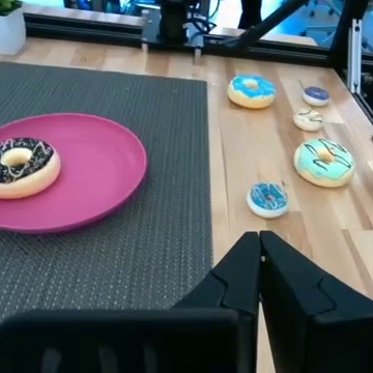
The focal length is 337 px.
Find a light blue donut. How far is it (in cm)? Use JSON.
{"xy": [252, 90], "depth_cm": 56.0}
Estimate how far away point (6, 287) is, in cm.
28.6
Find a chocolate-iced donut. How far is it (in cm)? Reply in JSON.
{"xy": [16, 166], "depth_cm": 34.4}
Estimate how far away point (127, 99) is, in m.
0.534
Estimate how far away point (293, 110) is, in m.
0.593
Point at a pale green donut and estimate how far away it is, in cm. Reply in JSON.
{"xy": [324, 161], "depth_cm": 44.0}
